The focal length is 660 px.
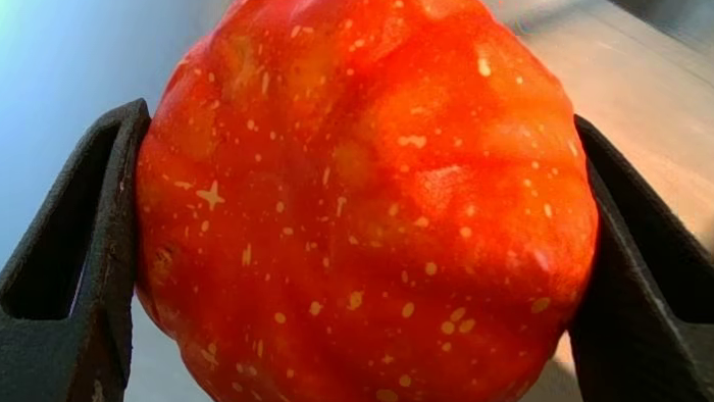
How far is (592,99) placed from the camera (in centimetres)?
156.9

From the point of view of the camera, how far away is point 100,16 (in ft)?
2.400

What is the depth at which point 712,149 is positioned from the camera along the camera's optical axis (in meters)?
1.540

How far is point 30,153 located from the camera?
2.595ft

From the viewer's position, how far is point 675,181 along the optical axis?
4.777ft

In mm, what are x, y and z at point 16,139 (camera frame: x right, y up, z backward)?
(-419, 75, -764)

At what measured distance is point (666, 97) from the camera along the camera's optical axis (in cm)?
164.3

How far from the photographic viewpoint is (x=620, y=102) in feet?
5.233

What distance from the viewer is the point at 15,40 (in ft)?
2.221

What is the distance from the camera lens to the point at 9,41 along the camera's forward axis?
673 millimetres
